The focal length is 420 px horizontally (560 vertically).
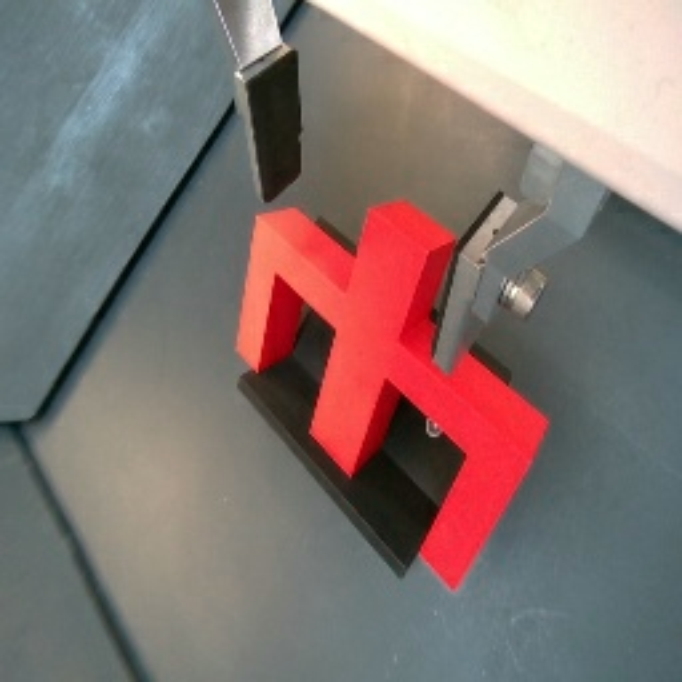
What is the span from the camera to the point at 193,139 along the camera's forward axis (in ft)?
1.072

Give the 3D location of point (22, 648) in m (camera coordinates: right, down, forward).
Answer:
(-0.185, 0.138, 0.245)

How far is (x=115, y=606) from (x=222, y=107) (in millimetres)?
283

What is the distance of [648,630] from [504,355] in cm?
11.5

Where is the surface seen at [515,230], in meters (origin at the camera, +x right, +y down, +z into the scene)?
(0.042, -0.019, 0.095)

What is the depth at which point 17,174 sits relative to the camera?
0.298 meters

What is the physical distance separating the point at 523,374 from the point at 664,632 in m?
0.106

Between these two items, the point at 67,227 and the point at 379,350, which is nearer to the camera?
the point at 379,350

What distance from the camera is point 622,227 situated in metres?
0.233

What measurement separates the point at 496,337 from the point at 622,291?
2.67 inches

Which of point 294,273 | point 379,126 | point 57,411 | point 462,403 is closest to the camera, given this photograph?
point 462,403

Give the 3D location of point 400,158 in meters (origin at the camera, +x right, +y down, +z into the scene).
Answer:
(0.046, -0.094, 0.286)

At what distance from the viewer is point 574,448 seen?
0.708 feet

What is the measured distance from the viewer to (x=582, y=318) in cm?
22.9

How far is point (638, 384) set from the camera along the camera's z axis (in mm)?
214

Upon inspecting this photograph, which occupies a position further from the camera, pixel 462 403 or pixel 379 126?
pixel 379 126

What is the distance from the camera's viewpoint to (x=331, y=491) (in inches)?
8.31

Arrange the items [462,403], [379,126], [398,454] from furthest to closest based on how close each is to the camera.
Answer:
[379,126], [398,454], [462,403]

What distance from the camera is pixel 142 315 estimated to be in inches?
12.64

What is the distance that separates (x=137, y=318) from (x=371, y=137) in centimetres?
20.6

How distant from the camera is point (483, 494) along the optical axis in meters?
0.170

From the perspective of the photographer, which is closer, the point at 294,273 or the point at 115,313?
the point at 294,273

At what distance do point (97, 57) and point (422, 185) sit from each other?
247mm
